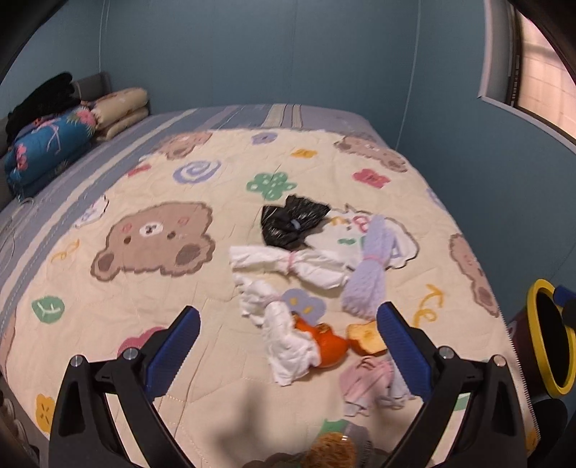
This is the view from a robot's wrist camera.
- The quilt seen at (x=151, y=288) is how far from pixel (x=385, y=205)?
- My estimate is 0.417 meters.
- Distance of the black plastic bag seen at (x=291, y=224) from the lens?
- About 0.304 meters.
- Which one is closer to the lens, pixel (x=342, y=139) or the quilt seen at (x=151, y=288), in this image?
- Looks like the quilt seen at (x=151, y=288).
